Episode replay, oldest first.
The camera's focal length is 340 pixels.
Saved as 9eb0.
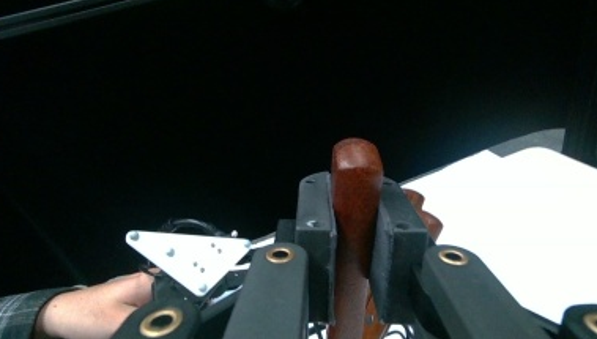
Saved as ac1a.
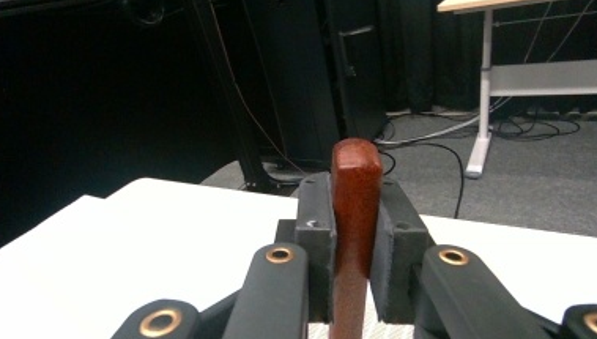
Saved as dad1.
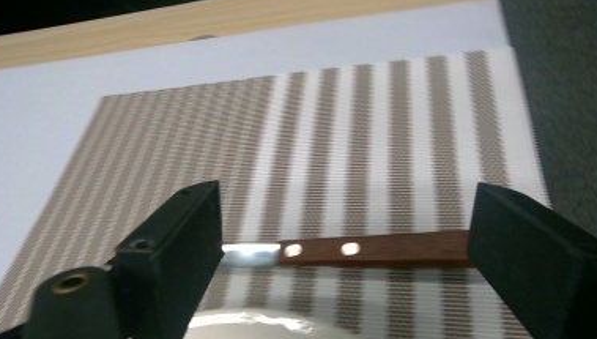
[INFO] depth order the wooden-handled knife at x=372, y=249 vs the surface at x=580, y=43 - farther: The surface at x=580, y=43
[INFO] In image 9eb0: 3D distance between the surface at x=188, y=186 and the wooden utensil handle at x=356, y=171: 106.0cm
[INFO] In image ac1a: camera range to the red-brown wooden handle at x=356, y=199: 8.4cm
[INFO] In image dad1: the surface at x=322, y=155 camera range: 20.1cm
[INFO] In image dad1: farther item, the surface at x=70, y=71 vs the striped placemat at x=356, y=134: The surface at x=70, y=71
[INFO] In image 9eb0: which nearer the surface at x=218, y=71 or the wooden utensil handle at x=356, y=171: The wooden utensil handle at x=356, y=171
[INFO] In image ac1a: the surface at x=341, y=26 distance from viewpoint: 141.3cm
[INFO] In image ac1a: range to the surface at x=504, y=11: 163.1cm
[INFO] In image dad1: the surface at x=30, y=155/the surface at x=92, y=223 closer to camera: The surface at x=92, y=223
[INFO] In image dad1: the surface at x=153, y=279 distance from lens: 6.5cm
